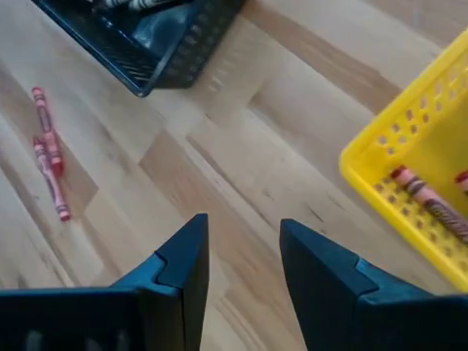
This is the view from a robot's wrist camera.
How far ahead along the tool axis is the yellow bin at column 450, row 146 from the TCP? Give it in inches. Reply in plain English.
Along where the gripper points, the separation between its tips and the yellow bin at column 450, row 146 is 2.2 inches.

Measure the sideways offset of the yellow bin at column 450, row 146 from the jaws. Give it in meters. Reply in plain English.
Centering the tool tip on the yellow bin at column 450, row 146 calls for a sideways translation of 0.103 meters right.

